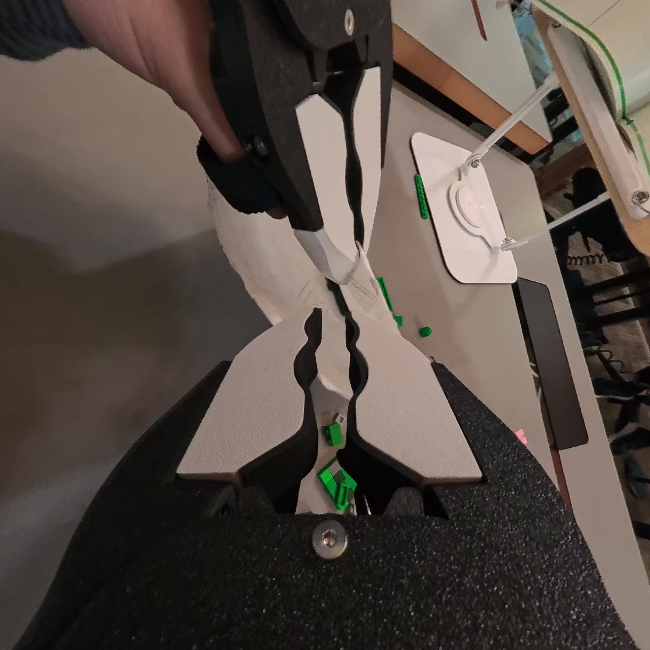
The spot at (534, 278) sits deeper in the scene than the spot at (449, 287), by one hundred fourteen millimetres.
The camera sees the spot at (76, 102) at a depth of two hundred twenty millimetres.
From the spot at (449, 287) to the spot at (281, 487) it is three hundred fifty-three millimetres.
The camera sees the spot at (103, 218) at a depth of two hundred seven millimetres.
